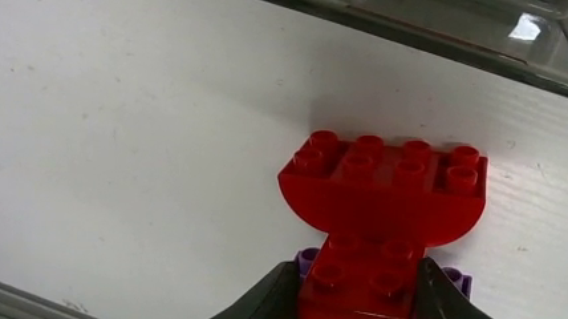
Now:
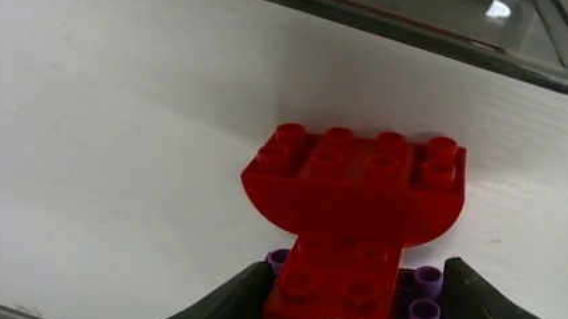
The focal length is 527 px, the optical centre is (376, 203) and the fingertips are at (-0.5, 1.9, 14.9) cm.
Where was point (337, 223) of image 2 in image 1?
[368, 221]
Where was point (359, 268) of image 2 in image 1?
[385, 263]
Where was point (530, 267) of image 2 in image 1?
[552, 275]
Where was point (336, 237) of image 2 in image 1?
[364, 235]
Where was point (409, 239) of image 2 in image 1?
[432, 240]
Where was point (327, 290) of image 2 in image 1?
[355, 281]
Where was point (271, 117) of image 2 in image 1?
[306, 124]
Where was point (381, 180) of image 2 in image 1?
[408, 183]
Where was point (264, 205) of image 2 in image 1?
[298, 204]
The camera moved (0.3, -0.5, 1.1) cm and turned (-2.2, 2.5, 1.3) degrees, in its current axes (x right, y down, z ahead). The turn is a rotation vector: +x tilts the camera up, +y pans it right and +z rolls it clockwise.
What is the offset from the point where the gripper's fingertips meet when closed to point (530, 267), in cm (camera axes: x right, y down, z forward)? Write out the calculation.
In image 1: (552, 275)
Lens distortion: small
Corrected for the turn = (552, 275) rotated by (2.2, -2.5, -1.3) degrees = (527, 250)
Shift in y = 250 − 267 = -17 px
Pixels from centre = 250 − 203 = 47 px
Depth = (focal length × move down − pixels from centre × move ahead) / shift = (527 × (-0.5) − 47 × 1.1) / (-17) = (-263.5 − 51.7) / (-17) = -315.2 / (-17) = 18.5 cm
Right of the camera = (x − centre x) × depth / focal length = (530 − 376) × 18.5 / 527 = 5.4 cm
Down from the camera = (y − centre y) × depth / focal length = (267 − 203) × 18.5 / 527 = 2.2 cm
From the fingertips = (right, down, depth) − fingertips = (5.4, 2.2, 18.5) − (-0.5, 1.9, 14.9) = (5.9, 0.3, 3.6) cm
Between the fingers? no
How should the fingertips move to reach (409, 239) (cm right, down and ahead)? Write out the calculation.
In image 1: (432, 240)
Lens distortion: small
Corrected for the turn = (432, 240) rotated by (2.2, -2.5, -1.3) degrees = (409, 219)
Shift in y = 219 − 239 = -20 px
Pixels from centre = 219 − 203 = 16 px
Depth = (focal length × move down − pixels from centre × move ahead) / shift = (527 × (-0.5) − 16 × 1.1) / (-20) = (-263.5 − 17.6) / (-20) = -281.1 / (-20) = 14.1 cm
Right of the camera = (x − centre x) × depth / focal length = (409 − 376) × 14.1 / 527 = 0.9 cm
Down from the camera = (y − centre y) × depth / focal length = (239 − 203) × 14.1 / 527 = 1.0 cm
From the fingertips = (right, down, depth) − fingertips = (0.9, 1.0, 14.1) − (-0.5, 1.9, 14.9) = (1.4, -0.9, -0.8) cm
Between the fingers? maybe
